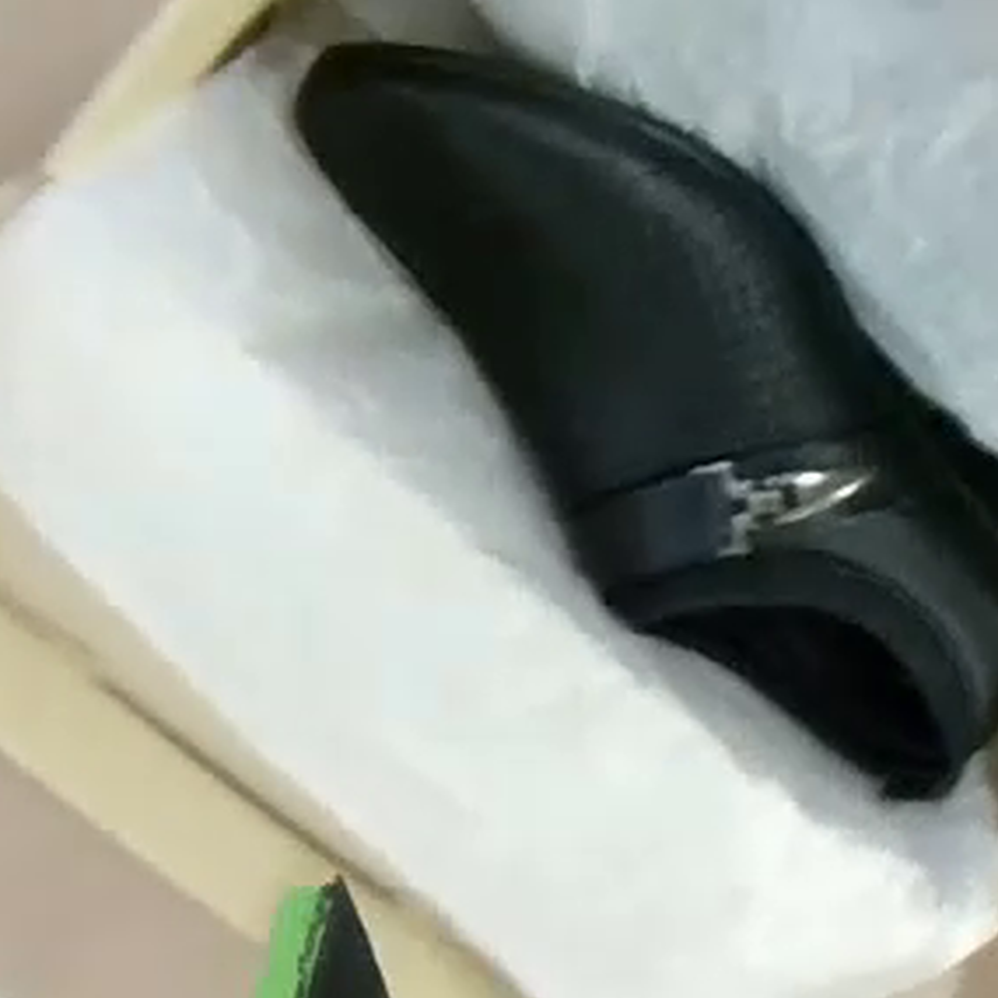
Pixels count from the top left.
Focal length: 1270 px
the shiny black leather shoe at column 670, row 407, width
To grasp the shiny black leather shoe at column 670, row 407, the gripper must open about 0.097 m.
